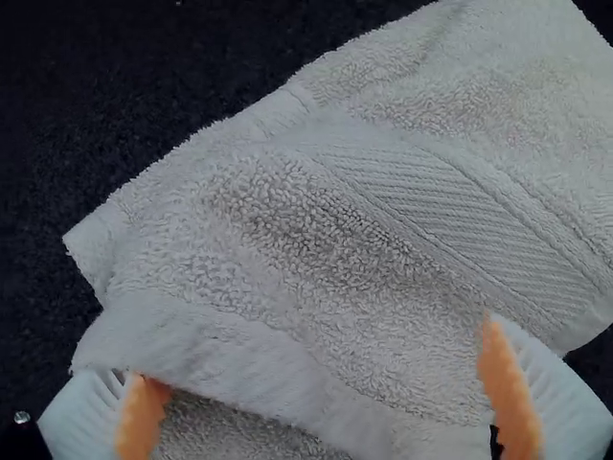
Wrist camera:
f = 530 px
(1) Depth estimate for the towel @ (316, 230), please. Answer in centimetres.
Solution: Approx. 13.6 centimetres
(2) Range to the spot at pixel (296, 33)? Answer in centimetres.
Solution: Approx. 18.8 centimetres
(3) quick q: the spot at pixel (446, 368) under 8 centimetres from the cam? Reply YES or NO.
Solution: NO
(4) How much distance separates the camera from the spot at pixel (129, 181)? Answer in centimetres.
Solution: Approx. 16.7 centimetres
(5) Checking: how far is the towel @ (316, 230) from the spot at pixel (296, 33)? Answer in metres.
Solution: Approx. 0.093 metres
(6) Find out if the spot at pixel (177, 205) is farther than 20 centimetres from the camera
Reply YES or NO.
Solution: NO
